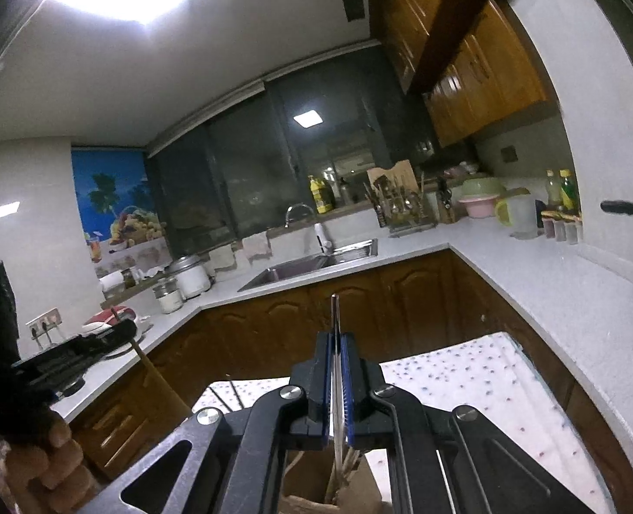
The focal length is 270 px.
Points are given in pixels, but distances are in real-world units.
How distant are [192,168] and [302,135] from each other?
1021 mm

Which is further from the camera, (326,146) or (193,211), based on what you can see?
(193,211)

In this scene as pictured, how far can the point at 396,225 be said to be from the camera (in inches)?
59.82

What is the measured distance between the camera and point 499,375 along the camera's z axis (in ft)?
1.201

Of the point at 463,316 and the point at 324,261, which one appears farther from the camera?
the point at 324,261

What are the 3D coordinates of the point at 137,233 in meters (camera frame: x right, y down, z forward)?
(-1.513, -0.216, 1.895)

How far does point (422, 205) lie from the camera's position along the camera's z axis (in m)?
1.448

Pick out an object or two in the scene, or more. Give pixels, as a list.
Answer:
- thin metal utensil [336, 389]

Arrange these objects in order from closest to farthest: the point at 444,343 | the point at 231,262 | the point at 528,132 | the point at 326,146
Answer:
the point at 528,132, the point at 444,343, the point at 326,146, the point at 231,262

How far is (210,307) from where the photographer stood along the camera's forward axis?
1495 mm

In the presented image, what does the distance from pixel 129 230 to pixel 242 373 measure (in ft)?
4.789

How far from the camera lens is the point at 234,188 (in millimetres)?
2075

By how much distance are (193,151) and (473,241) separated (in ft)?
7.323

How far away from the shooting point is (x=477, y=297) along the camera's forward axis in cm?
84.2

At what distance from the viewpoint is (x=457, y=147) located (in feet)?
5.239

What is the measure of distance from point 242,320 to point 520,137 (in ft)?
5.977

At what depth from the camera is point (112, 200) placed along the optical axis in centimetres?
166.9

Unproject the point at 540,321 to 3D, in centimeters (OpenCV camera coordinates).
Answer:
(43.8, 12.1, 37.8)
